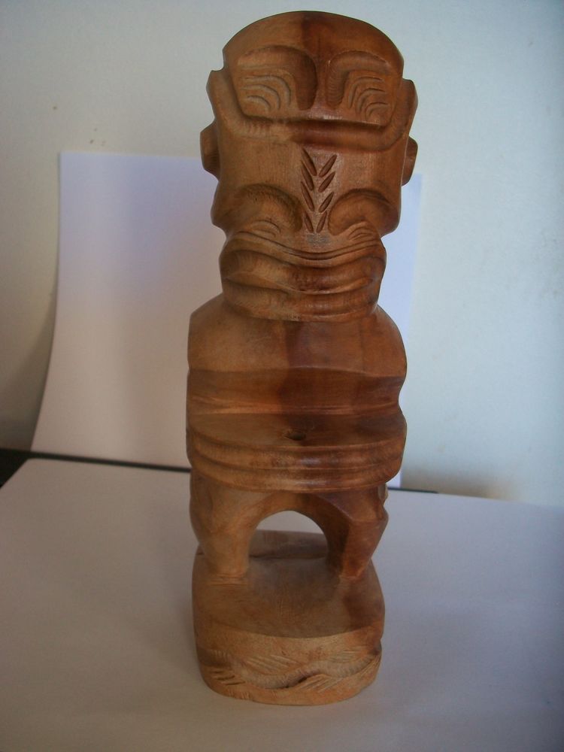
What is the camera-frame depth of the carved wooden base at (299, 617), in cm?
25.9
